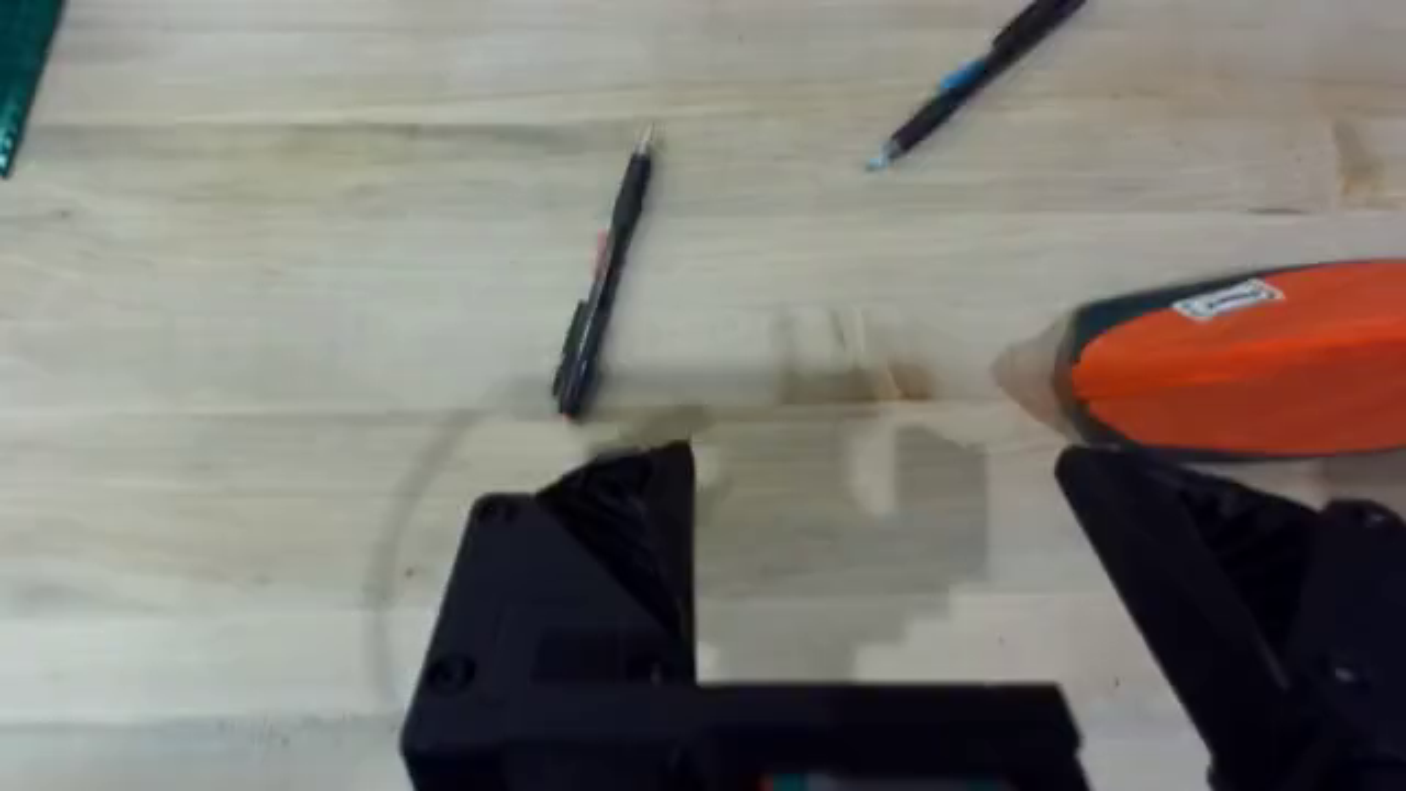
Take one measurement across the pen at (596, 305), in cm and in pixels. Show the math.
True size ≈ 14.3 cm
Opposite edges: (566, 414), (645, 130)
Size in pixels = √((645 − 566)² + (414 − 130)²) = 295 px
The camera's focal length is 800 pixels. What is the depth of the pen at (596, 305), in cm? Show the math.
Distance = focal length × true size ÷ size in pixels = 800 × 14.3 ÷ 295 = 38.8 cm
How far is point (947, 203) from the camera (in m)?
0.391
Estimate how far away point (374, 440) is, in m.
0.376
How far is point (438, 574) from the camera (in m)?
0.374
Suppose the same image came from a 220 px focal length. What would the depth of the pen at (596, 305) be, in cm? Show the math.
Distance = focal length × true size ÷ size in pixels = 220 × 14.3 ÷ 295 = 10.7 cm
